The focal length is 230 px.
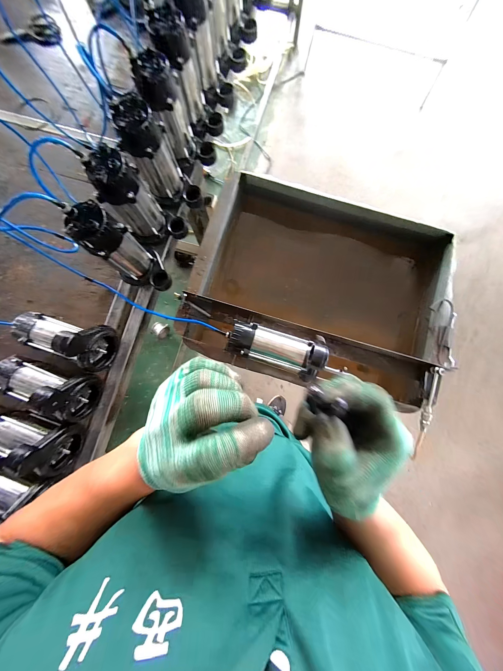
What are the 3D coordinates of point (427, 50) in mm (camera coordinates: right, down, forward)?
(1130, -1836, 1504)

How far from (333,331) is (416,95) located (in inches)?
74.88

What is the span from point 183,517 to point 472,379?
1.838 m

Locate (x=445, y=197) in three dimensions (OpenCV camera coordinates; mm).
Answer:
(1240, -882, 1490)

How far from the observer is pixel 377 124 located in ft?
5.605

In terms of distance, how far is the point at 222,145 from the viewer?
1618 millimetres

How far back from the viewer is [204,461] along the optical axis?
0.138m

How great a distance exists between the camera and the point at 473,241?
4.745 ft

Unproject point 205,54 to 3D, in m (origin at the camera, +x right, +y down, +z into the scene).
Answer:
(-0.131, -0.804, 0.669)

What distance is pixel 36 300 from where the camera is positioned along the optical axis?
69.4cm

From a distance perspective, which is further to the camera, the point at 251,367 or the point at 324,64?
the point at 324,64

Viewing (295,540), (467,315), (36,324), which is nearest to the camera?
(295,540)

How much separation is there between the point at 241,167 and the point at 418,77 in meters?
1.340

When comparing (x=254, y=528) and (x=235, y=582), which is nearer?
(x=235, y=582)

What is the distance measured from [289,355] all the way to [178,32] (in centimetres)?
79.3

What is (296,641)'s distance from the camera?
151 millimetres

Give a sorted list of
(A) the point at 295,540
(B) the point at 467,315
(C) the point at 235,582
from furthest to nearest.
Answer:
1. (B) the point at 467,315
2. (A) the point at 295,540
3. (C) the point at 235,582

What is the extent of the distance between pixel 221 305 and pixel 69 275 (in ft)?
1.539

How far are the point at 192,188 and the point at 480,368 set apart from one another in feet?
5.976

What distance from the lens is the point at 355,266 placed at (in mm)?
868

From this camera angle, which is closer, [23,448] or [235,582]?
[235,582]

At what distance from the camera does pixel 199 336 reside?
34.78 inches

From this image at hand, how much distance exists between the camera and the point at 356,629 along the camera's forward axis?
0.578ft
